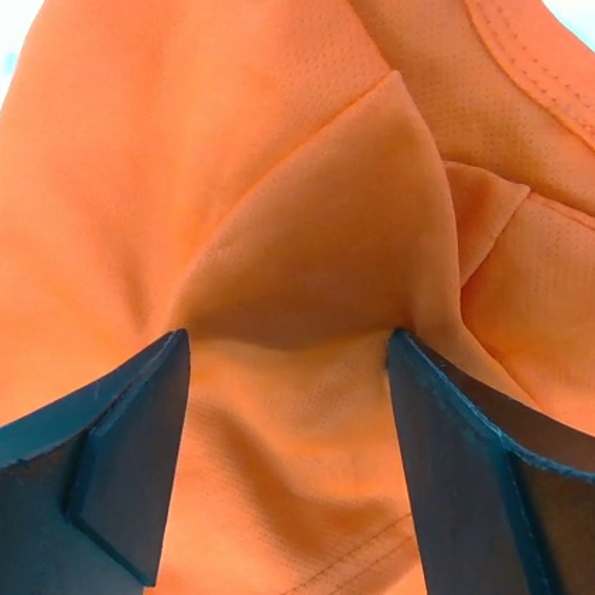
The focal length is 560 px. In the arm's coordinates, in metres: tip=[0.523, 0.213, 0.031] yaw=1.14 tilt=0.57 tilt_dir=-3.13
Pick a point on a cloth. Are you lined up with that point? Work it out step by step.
Cloth: at (286, 144)
Going straight down, the gripper lands at: (287, 344)
Gap right in the picture ≈ 0.001 m
Gap up in the picture ≈ 0.053 m
Picture right, in the arm's axes = (cos(yaw), sin(yaw)) = (cos(1.14), sin(1.14)) = (0.418, 0.909)
Picture up, in the arm's axes = (-sin(yaw), cos(yaw)) = (-0.909, 0.418)
Move = gap right × picture right + gap up × picture up = 0.001 × (0.418, 0.909) + 0.053 × (-0.909, 0.418) = (-0.048, 0.023) m
Target = tip + move = (0.523, 0.213) + (-0.048, 0.023) = (0.475, 0.236) m
Distance to move = √((-0.048)² + 0.023²) = 0.053 m
Lined up (within 0.02 m)? 0.053 ≥ 0.02, so no
